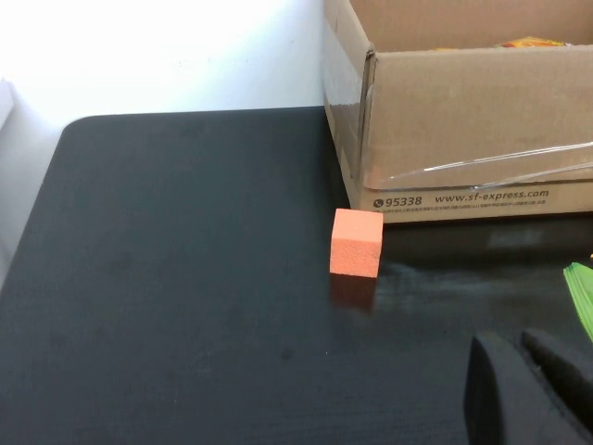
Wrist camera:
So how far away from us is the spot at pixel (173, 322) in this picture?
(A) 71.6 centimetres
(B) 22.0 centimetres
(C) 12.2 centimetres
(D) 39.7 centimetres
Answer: (D)
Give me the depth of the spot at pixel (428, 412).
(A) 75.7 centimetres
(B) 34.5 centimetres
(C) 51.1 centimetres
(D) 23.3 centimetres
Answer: (B)
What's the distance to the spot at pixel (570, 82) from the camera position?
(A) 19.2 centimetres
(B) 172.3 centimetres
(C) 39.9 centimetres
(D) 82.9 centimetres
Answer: (C)
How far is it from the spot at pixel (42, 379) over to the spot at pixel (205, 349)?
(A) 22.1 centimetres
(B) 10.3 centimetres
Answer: (B)
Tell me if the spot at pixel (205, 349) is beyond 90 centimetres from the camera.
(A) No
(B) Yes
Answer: (A)
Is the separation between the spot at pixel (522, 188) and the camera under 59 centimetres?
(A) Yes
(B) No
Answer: (A)
